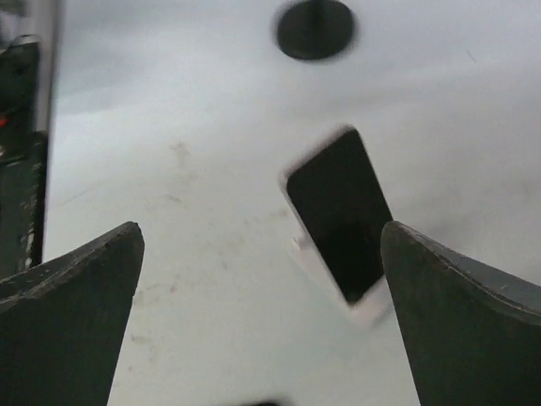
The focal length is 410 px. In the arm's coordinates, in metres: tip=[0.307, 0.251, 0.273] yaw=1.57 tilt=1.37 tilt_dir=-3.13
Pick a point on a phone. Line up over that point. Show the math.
Phone: at (332, 184)
Spot straight below the gripper: (286, 329)
Gap right in the image ≈ 0.040 m
Gap up in the image ≈ 0.080 m
Image right, in the arm's axes = (cos(yaw), sin(yaw)) = (cos(1.57), sin(1.57)) = (0.001, 1.000)
Image up, in the arm's axes = (-sin(yaw), cos(yaw)) = (-1.000, 0.001)
Move = gap right · image right + gap up · image up = 0.040 · (0.001, 1.000) + 0.080 · (-1.000, 0.001) = (-0.080, 0.040) m
New position = tip + move = (0.307, 0.251) + (-0.080, 0.040) = (0.227, 0.291) m
Length of the move = √((-0.080)² + 0.040²) = 0.089 m
Lined up to begin with (within 0.02 m)? 0.089 ≥ 0.02, so no
